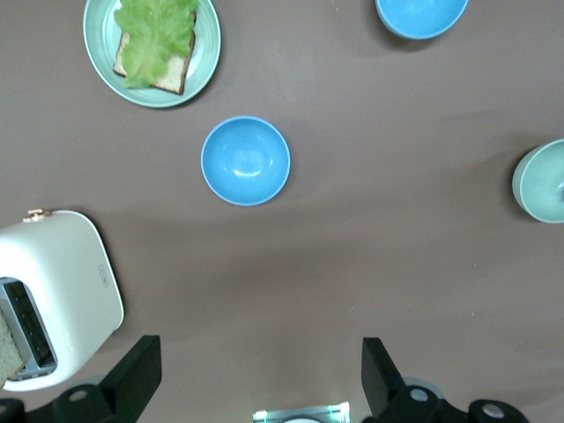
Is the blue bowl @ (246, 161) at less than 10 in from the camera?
nope
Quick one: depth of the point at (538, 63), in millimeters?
540 mm
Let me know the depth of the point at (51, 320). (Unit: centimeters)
45.6 cm
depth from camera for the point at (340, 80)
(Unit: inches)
21.3 in
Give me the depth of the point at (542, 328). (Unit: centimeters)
65.6 cm
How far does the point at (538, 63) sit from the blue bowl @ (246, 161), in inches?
19.4 in
